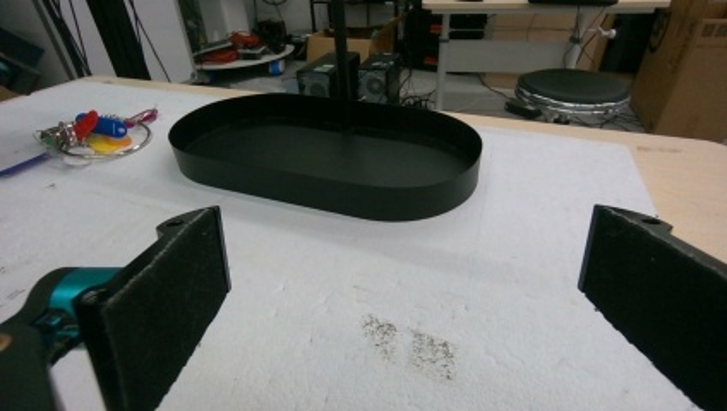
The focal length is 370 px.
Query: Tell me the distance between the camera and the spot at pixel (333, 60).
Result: 1829 millimetres.
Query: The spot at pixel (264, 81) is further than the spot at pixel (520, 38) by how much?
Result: 535 millimetres.
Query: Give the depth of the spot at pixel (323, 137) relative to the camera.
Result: 400 millimetres.
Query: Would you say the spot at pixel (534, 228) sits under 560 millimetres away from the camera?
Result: Yes.
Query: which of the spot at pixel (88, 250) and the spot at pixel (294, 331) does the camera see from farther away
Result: The spot at pixel (88, 250).
